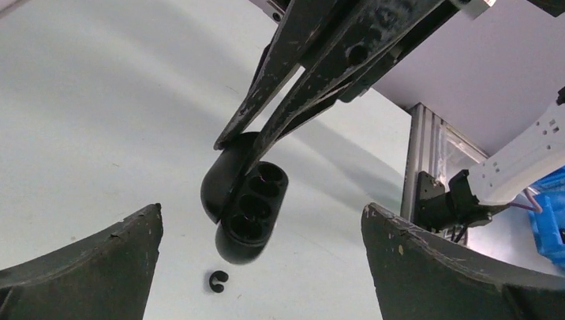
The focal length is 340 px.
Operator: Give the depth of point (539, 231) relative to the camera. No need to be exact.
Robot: Somewhere near 84 centimeters.
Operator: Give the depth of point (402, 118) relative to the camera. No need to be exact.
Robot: Somewhere near 81 centimeters.
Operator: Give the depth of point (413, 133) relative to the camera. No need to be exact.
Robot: Somewhere near 81 centimeters.
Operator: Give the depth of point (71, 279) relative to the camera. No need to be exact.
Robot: Somewhere near 8 centimeters.
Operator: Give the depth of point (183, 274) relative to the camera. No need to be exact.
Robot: Somewhere near 41 centimeters.
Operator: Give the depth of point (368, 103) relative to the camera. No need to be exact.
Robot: Somewhere near 77 centimeters.
